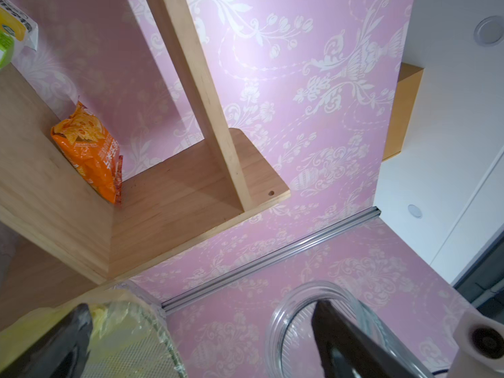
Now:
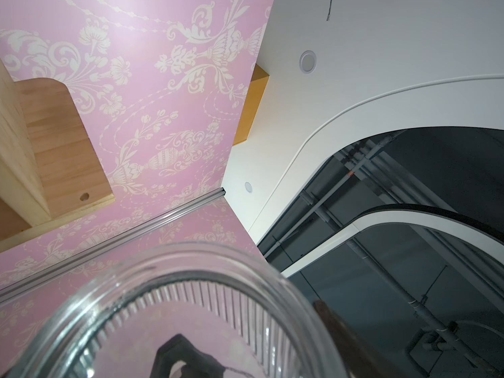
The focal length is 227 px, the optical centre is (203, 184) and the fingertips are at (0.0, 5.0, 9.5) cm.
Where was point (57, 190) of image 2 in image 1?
[253, 191]
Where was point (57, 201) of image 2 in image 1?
[255, 197]
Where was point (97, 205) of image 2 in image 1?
[280, 198]
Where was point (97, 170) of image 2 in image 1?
[275, 176]
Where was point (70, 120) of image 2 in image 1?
[249, 149]
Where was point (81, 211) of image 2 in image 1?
[270, 202]
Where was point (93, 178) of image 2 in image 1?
[274, 181]
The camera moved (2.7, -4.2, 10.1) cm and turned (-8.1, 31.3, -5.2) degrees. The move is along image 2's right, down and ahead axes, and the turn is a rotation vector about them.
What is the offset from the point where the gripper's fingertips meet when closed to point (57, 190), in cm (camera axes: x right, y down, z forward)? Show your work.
Match in image 1: (253, 191)
Lens distortion: small
With the camera's turn undone = (253, 191) rotated by (8.1, -31.3, 5.2) degrees = (126, 156)
Disparity in x = 126 - 57 = 69 px
Pixels from centre = 126 - 203 = -77 px
Depth = (focal length * move right - pixels from centre * move ahead) / disparity = (227 * 2.7 - (-77) * 10.1) / 69 = (612.9 - (-777.7)) / 69 = 1390.6 / 69 = 20.2 cm
Right of the camera = (x - centre x) * depth / focal length = (57 - 203) * 20.2 / 227 = -13.0 cm
Down from the camera = (y - centre y) * depth / focal length = (190 - 184) * 20.2 / 227 = 0.5 cm
Offset = (right, down, depth) - fingertips = (-13.0, 0.5, 20.2) - (0.0, 5.0, 9.5) = (-13.0, -4.5, 10.7) cm
Would closing now pinch that exact spot? no
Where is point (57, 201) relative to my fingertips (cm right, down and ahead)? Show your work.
Match in image 1: (255, 197)
Lens distortion: small
With the camera's turn undone = (255, 197) rotated by (8.1, -31.3, 5.2) degrees = (128, 163)
Disparity in x = 128 - 57 = 71 px
Pixels from centre = 128 - 203 = -75 px
Depth = (focal length * move right - pixels from centre * move ahead) / disparity = (227 * 2.7 - (-75) * 10.1) / 71 = (612.9 - (-757.5)) / 71 = 1370.4 / 71 = 19.3 cm
Right of the camera = (x - centre x) * depth / focal length = (57 - 203) * 19.3 / 227 = -12.4 cm
Down from the camera = (y - centre y) * depth / focal length = (201 - 184) * 19.3 / 227 = 1.4 cm
Offset = (right, down, depth) - fingertips = (-12.4, 1.4, 19.3) - (0.0, 5.0, 9.5) = (-12.4, -3.6, 9.8) cm
Would closing now pinch that exact spot? no
